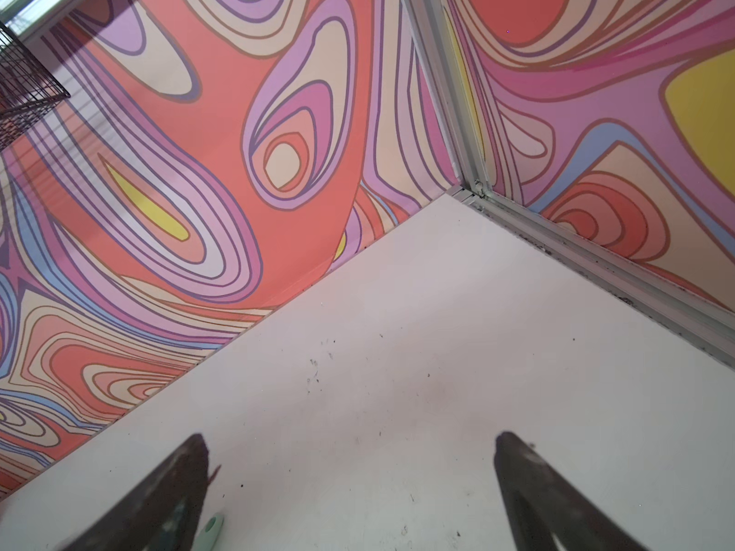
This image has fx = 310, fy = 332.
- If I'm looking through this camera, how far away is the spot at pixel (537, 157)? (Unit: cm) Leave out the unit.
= 38.8
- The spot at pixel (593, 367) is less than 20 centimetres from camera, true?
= No
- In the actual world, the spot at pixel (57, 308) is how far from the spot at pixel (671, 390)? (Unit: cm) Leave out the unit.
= 77.5
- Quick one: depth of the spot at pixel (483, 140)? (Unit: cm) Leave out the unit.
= 48.1
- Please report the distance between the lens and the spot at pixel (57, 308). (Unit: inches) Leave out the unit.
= 18.9
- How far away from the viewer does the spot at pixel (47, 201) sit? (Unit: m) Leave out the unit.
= 0.410
